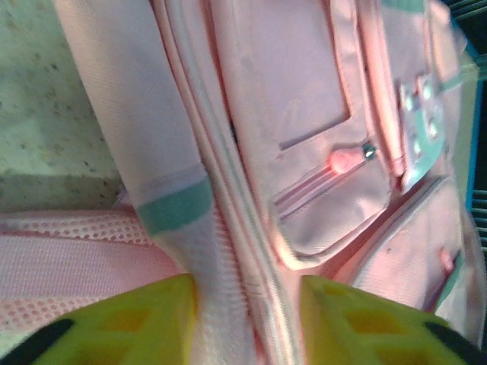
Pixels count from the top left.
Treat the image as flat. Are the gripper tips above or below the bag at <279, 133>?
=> below
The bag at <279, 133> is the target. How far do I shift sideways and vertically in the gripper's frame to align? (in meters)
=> 0.015 to the right, 0.027 up
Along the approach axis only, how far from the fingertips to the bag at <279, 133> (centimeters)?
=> 7.6
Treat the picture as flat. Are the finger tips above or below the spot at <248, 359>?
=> above
